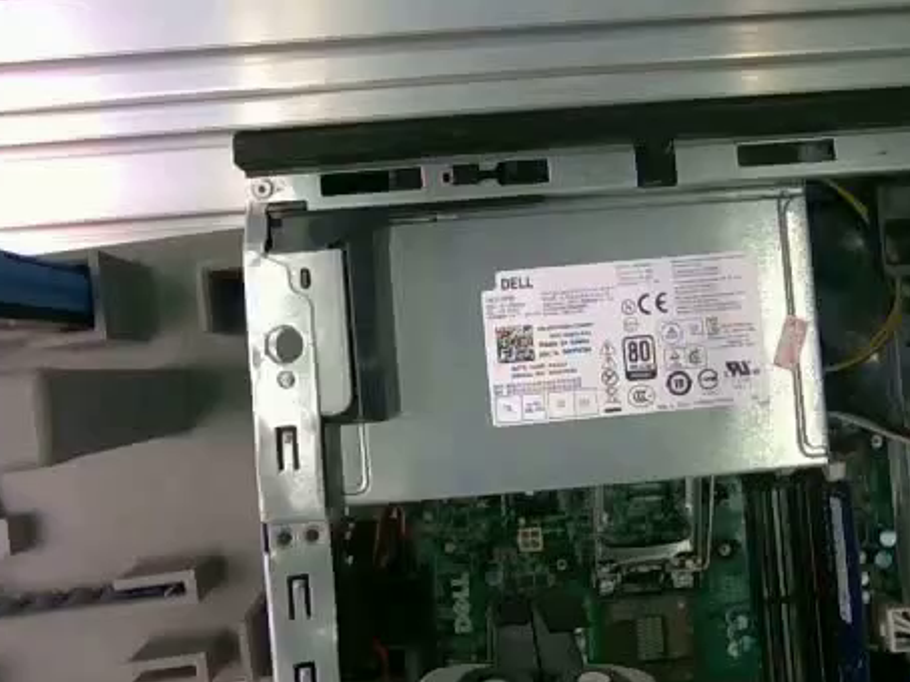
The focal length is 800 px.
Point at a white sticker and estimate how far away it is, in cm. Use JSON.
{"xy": [642, 335], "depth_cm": 22.1}
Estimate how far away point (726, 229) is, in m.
0.222
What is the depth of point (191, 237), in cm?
37.1
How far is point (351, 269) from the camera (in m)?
0.209
